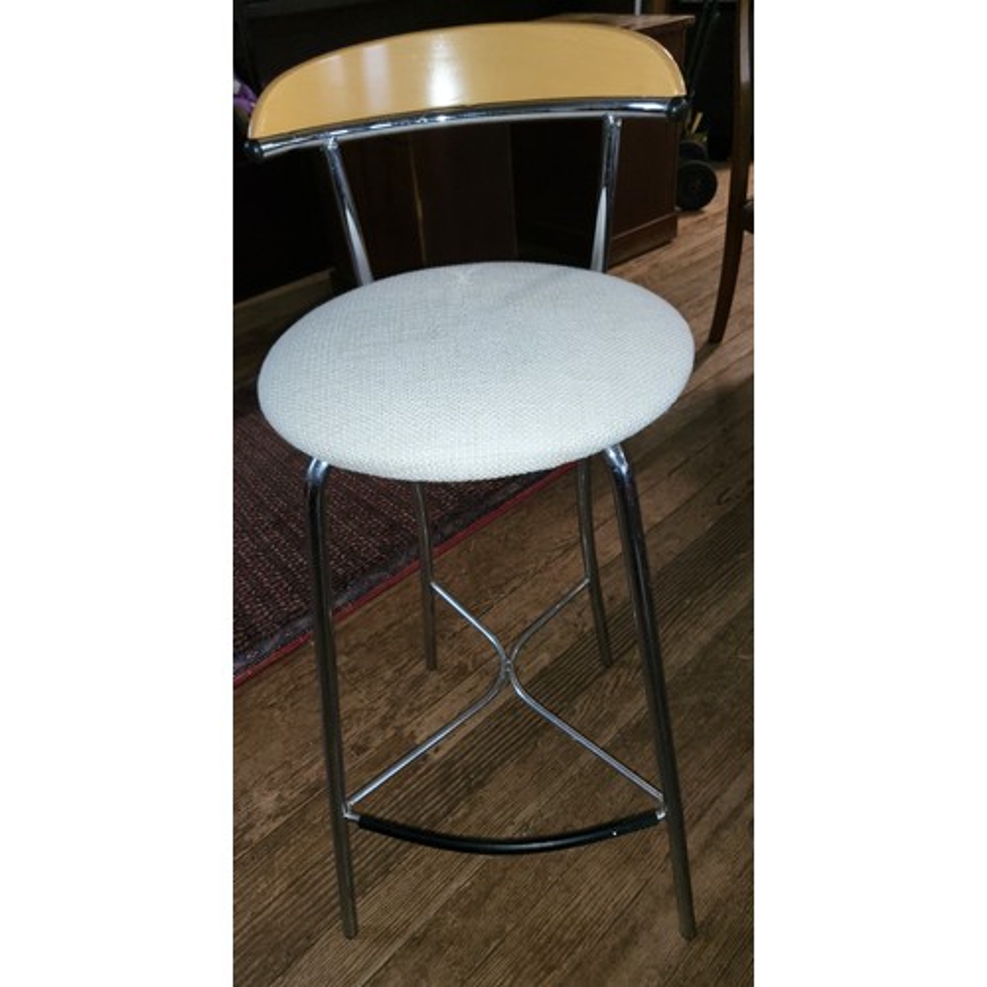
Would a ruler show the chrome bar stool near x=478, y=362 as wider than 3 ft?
no
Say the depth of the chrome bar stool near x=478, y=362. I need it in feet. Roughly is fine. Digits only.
4
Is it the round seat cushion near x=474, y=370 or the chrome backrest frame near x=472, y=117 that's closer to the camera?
round seat cushion
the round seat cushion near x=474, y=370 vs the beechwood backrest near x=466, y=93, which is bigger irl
beechwood backrest
